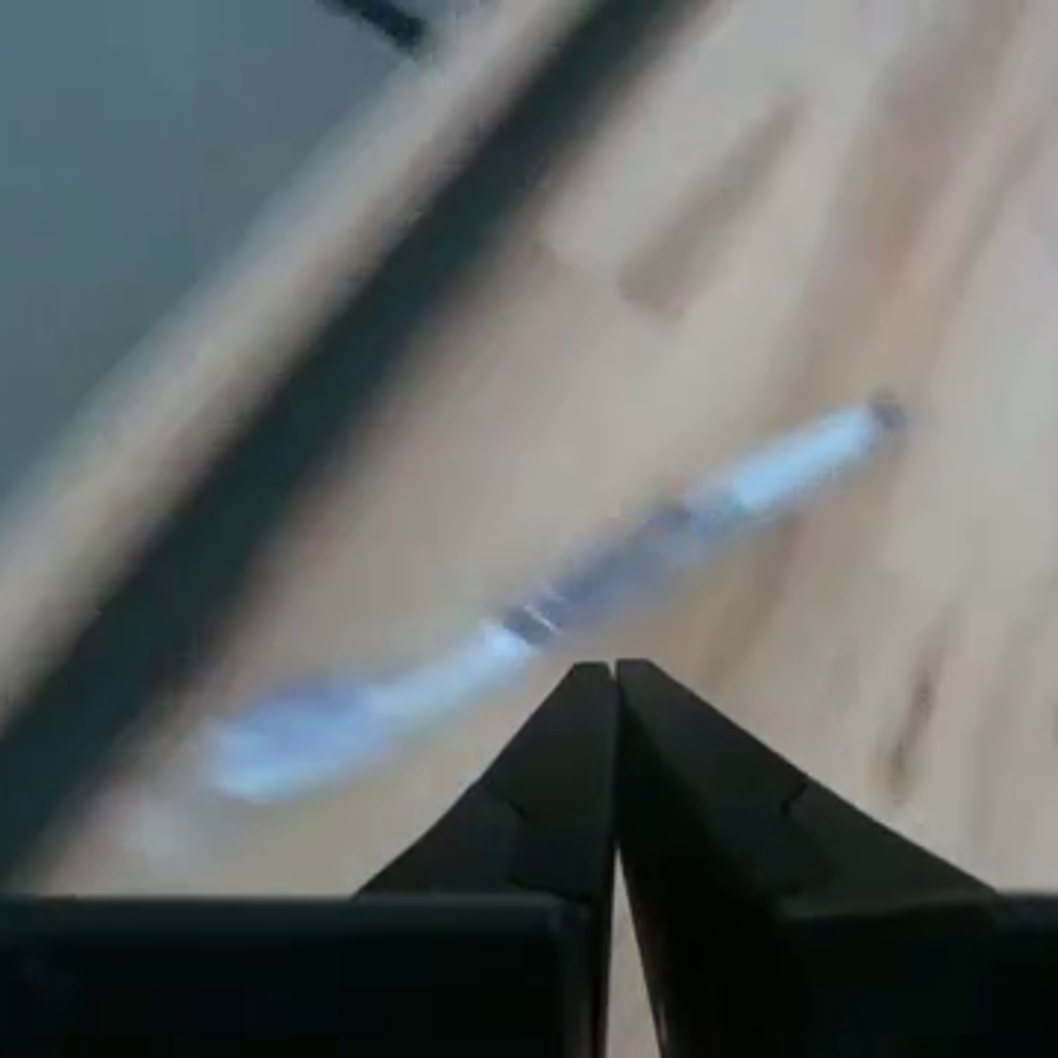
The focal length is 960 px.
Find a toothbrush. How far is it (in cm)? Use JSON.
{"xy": [321, 730], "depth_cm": 19.3}
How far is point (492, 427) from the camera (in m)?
0.224
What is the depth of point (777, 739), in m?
0.215
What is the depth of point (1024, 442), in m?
0.257
